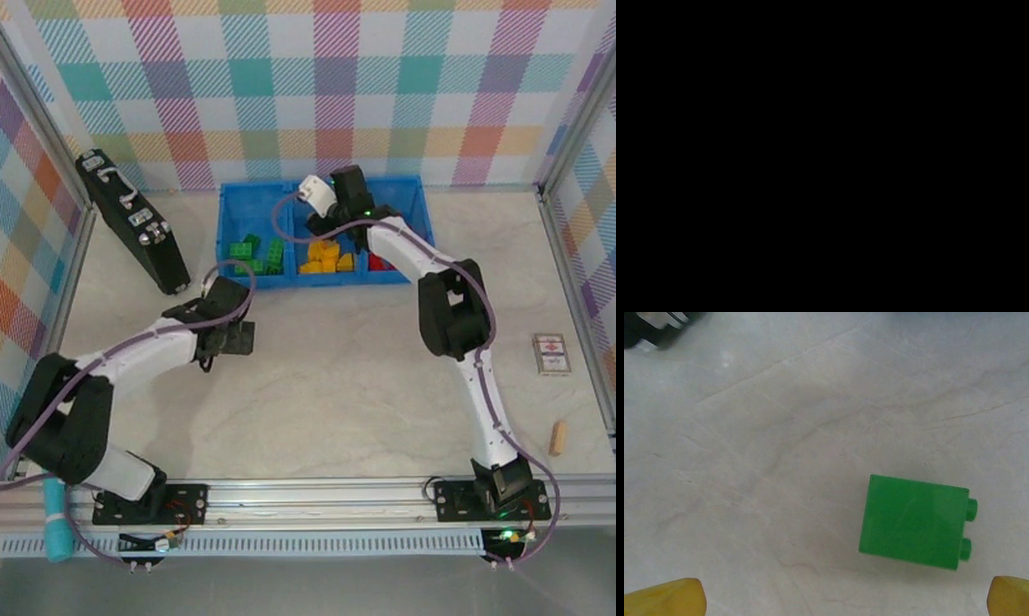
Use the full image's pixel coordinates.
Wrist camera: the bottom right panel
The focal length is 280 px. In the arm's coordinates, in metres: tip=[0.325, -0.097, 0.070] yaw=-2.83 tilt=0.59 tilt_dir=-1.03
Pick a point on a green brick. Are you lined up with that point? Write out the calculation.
Green brick: pixel (915, 521)
Going straight down, the gripper lands at: (859, 567)
Gap right in the picture ≈ 0.025 m
Gap up in the picture ≈ 0.023 m
Picture right, in the arm's axes = (cos(yaw), sin(yaw)) = (cos(-2.83), sin(-2.83)) = (-0.952, -0.307)
Picture up, in the arm's axes = (-sin(yaw), cos(yaw)) = (0.307, -0.952)
Move = gap right · picture right + gap up · picture up = 0.025 · (-0.952, -0.307) + 0.023 · (0.307, -0.952) = (-0.017, -0.030) m
Target = tip + move = (0.325, -0.097) + (-0.017, -0.030) = (0.308, -0.127) m
Distance to move = √((-0.017)² + (-0.030)²) = 0.034 m
Lined up (within 0.02 m)? 0.034 ≥ 0.02, so no
